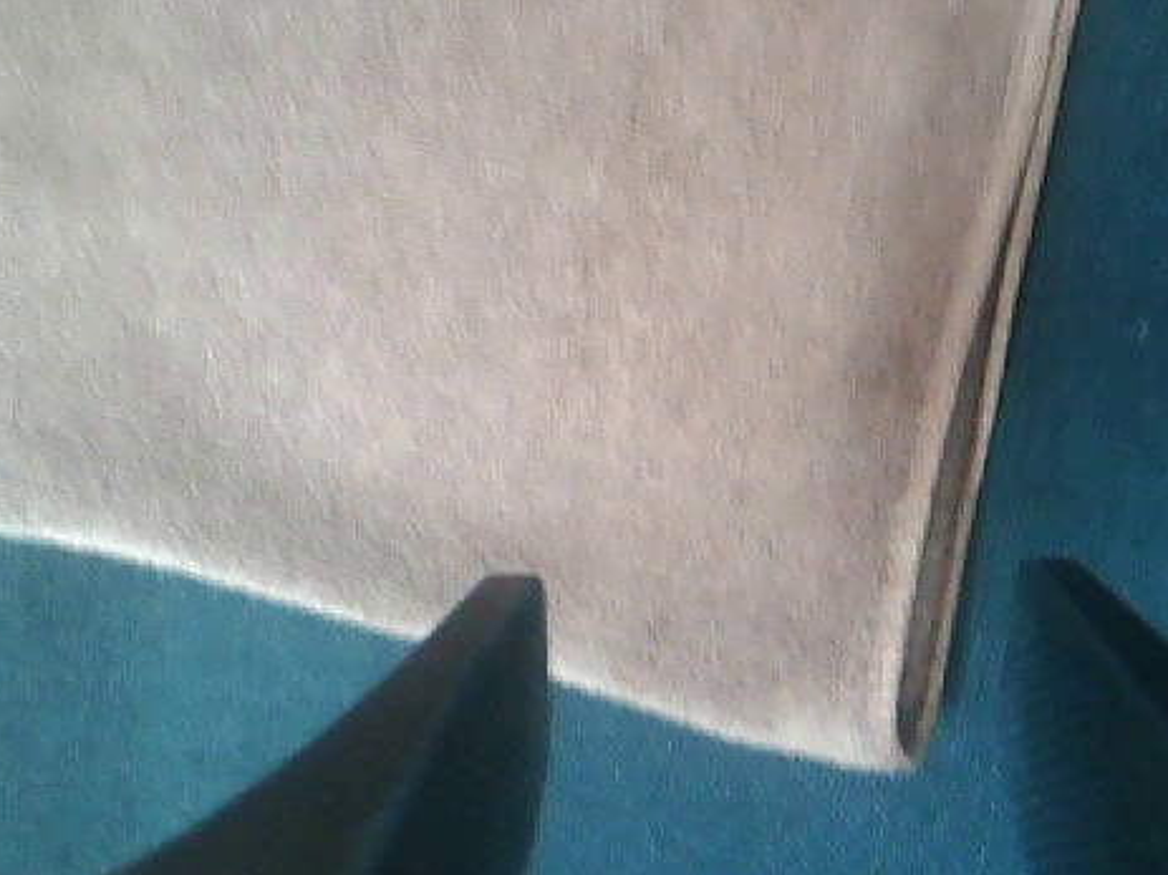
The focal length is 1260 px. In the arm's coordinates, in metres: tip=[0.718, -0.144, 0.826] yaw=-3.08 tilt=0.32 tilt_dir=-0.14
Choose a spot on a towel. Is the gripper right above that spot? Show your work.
Towel: pixel (495, 170)
Spot straight below the gripper: (905, 412)
Error right in the image ≈ -0.065 m
Error up in the image ≈ 0.032 m
Image right, in the arm's axes = (cos(yaw), sin(yaw)) = (cos(-3.08), sin(-3.08)) = (-0.998, -0.062)
Image up, in the arm's axes = (-sin(yaw), cos(yaw)) = (0.062, -0.998)
Move = error right · image right + error up · image up = -0.065 · (-0.998, -0.062) + 0.032 · (0.062, -0.998) = (0.067, -0.028) m
New position = tip + move = (0.718, -0.144) + (0.067, -0.028) = (0.785, -0.172) m
Length of the move = √(0.067² + (-0.028)²) = 0.073 m
Lined up (within 0.02 m)? 0.073 ≥ 0.02, so no
